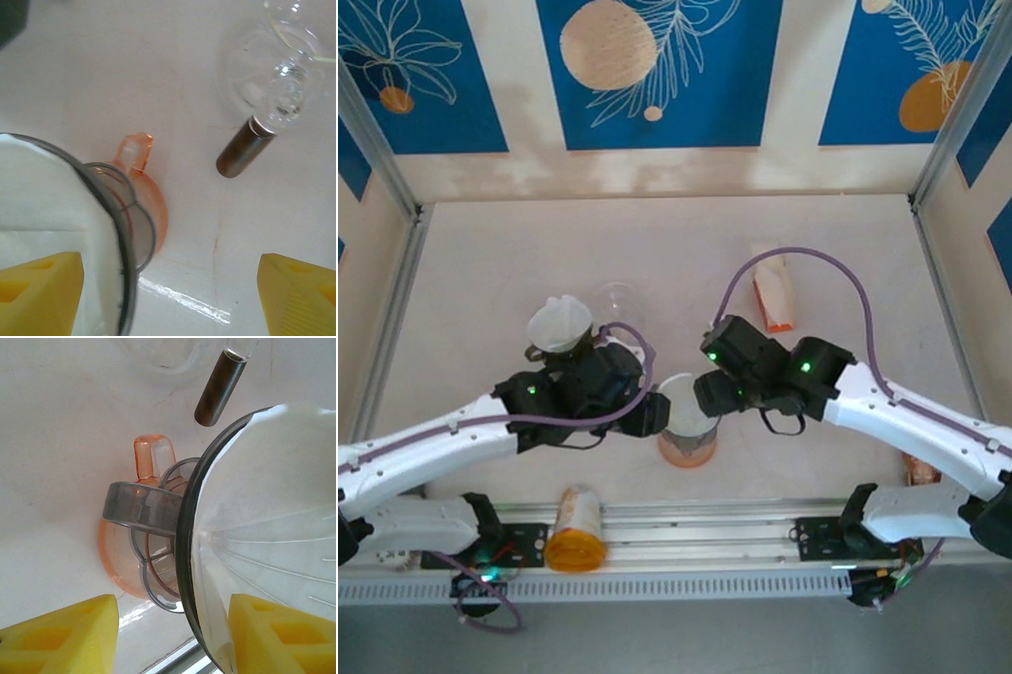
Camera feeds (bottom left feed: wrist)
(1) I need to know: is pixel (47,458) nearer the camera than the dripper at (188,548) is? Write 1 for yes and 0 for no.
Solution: 0
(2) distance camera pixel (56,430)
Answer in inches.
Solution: 8.8 in
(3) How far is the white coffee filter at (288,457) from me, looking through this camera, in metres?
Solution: 0.111 m
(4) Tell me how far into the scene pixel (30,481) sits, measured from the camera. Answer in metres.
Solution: 0.214 m
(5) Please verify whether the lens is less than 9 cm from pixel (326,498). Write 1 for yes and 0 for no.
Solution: 0
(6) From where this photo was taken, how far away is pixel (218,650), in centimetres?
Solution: 8.7 cm
